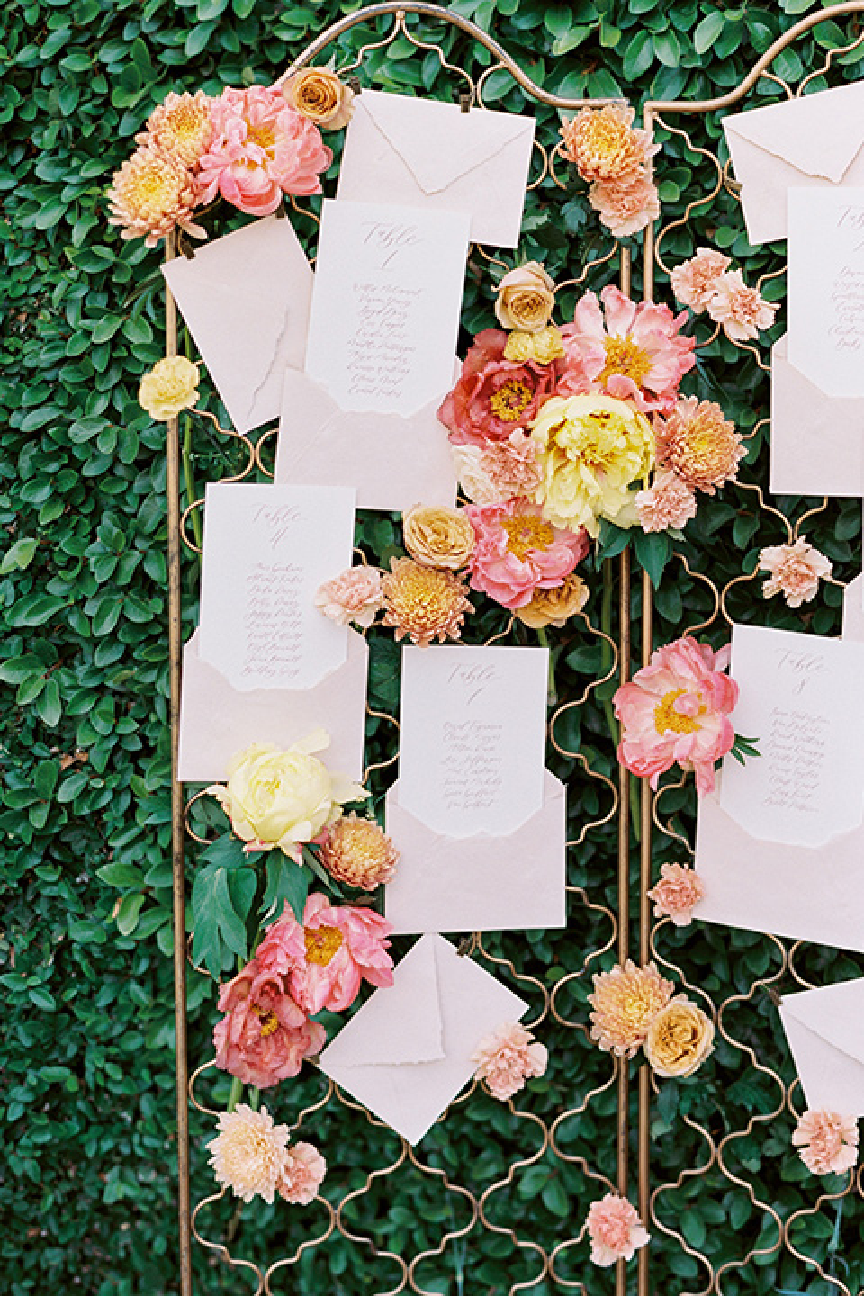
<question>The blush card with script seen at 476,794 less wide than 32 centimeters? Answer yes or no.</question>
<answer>yes</answer>
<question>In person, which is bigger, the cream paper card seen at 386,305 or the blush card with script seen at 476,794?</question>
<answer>the blush card with script</answer>
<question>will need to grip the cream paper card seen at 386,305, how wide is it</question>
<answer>13 centimeters</answer>
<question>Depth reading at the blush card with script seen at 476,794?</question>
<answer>138 centimeters</answer>
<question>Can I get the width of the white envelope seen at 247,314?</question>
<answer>11 centimeters</answer>
